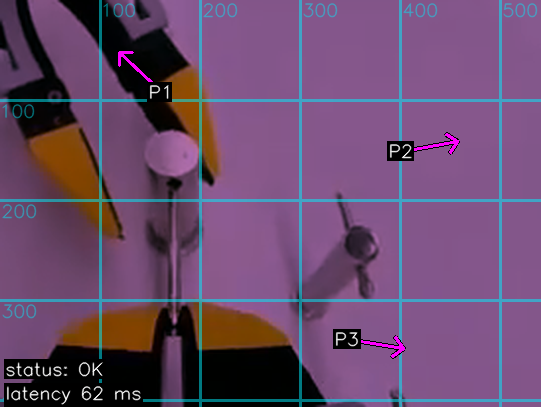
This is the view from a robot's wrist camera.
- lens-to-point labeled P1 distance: 0.16 m.
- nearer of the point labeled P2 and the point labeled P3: The point labeled P3.
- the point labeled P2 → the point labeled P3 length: 0.14 m.
